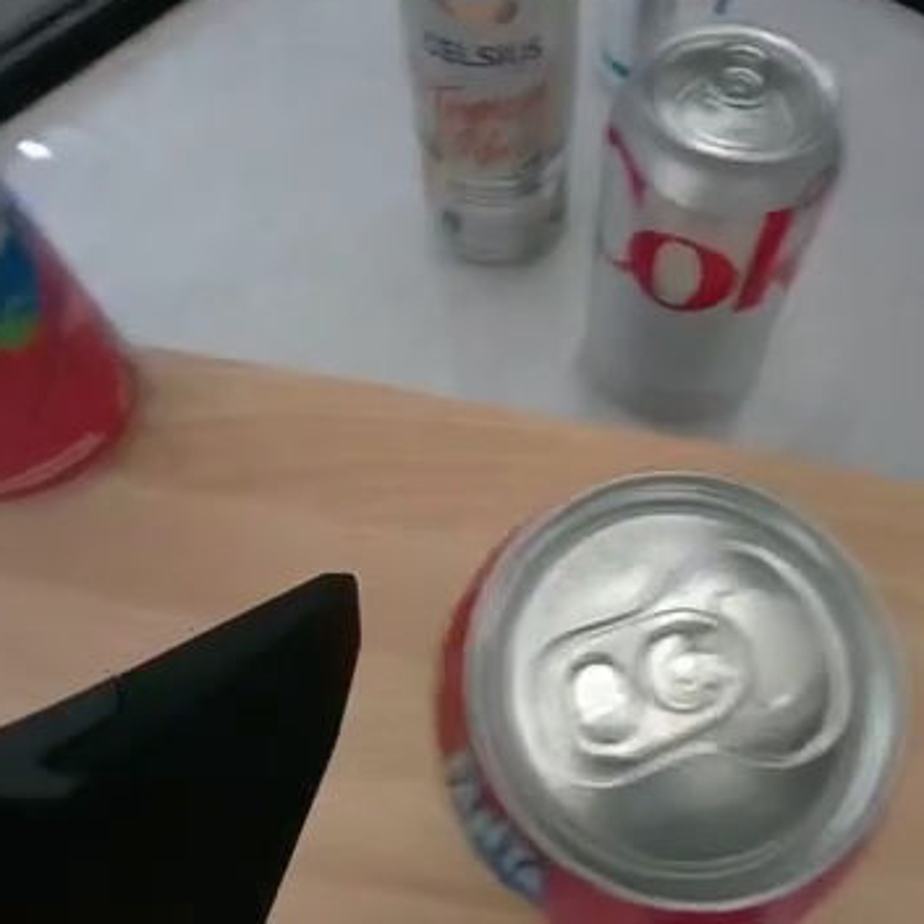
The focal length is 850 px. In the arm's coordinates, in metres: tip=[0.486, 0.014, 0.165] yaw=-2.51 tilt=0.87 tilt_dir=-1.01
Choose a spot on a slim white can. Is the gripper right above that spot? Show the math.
Slim white can: pixel (488, 113)
Spot straight below the gripper: (572, 797)
Error right in the image ~ -0.033 m
Error up in the image ~ 0.195 m
Image right, in the arm's axes = (cos(yaw), sin(yaw)) = (cos(-2.51), sin(-2.51)) = (-0.807, -0.590)
Image up, in the arm's axes = (-sin(yaw), cos(yaw)) = (0.590, -0.807)
Move = error right * image right + error up * image up = -0.033 * (-0.807, -0.590) + 0.195 * (0.590, -0.807) = (0.142, -0.138) m
Target = tip + move = (0.486, 0.014) + (0.142, -0.138) = (0.628, -0.124) m
Length of the move = sqrt(0.142**2 + (-0.138)**2) = 0.198 m
Lined up (within 0.02 m)? 0.198 >= 0.02, so no
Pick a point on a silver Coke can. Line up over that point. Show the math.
Silver Coke can: pixel (708, 231)
Spot straight below the gripper: (572, 797)
Error right in the image ~ 0.028 m
Error up in the image ~ 0.125 m
Image right, in the arm's axes = (cos(yaw), sin(yaw)) = (cos(-2.51), sin(-2.51)) = (-0.807, -0.590)
Image up, in the arm's axes = (-sin(yaw), cos(yaw)) = (0.590, -0.807)
Move = error right * image right + error up * image up = 0.028 * (-0.807, -0.590) + 0.125 * (0.590, -0.807) = (0.051, -0.117) m
Target = tip + move = (0.486, 0.014) + (0.051, -0.117) = (0.537, -0.103) m
Length of the move = sqrt(0.051**2 + (-0.117)**2) = 0.128 m
Lined up to begin with (within 0.02 m)? 0.128 >= 0.02, so no
